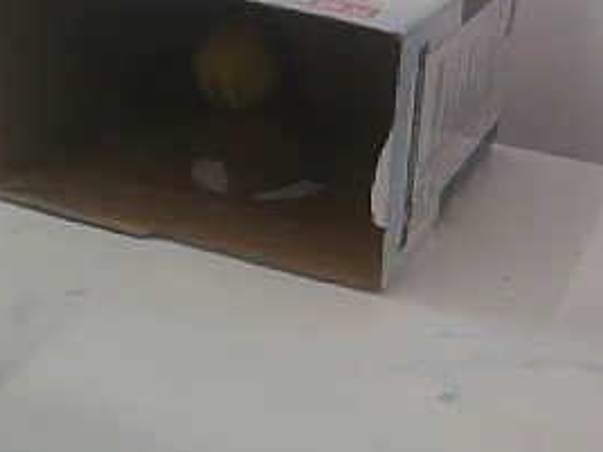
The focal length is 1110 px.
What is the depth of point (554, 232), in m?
0.637
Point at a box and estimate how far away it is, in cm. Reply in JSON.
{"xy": [93, 10], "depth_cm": 66.4}
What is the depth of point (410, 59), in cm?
50.4
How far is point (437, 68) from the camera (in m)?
0.546
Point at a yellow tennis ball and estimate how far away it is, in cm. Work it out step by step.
Position in the image: (239, 61)
Edge pixels: (207, 37), (268, 98)
Apparent span = sqrt((268 - 207)^2 + (98 - 37)^2) = 86 px
Actual span: about 5.5 cm
Distance = focal length * actual span / apparent span = 1110 * 5.5 / 86 = 71.0 cm
